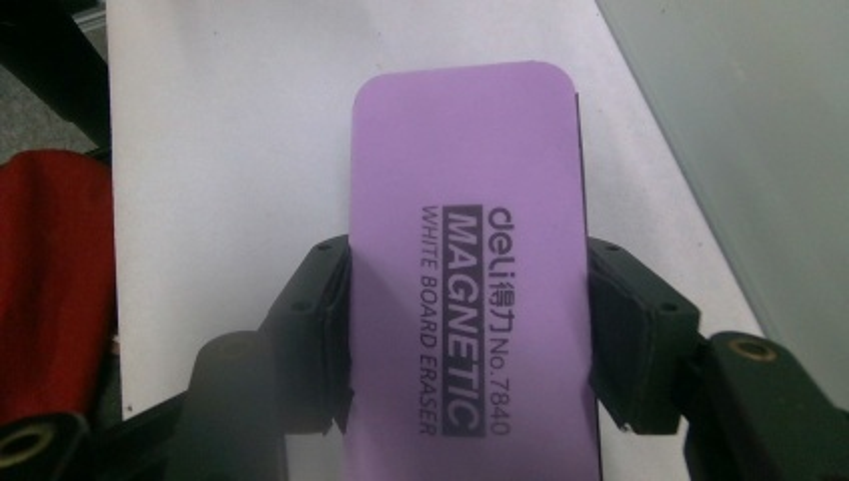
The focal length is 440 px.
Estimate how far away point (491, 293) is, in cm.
7.8
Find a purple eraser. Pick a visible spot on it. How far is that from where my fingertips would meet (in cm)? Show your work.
Where the fingertips would meet: pixel (458, 265), depth ≈ 11.2 cm
Purple eraser: pixel (473, 409), depth ≈ 7.4 cm
Ahead = object depth − fingertip depth = 7.4 − 11.2 = -3.8 cm
Right of the fingertips ≈ 0.0 cm
Down from the fingertips ≈ 2.3 cm
Total distance = √(ahead² + right² + down²) = √((-3.8)² + 0.0² + 2.3²) = 4.4 cm
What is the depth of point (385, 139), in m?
0.09
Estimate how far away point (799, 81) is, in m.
0.10
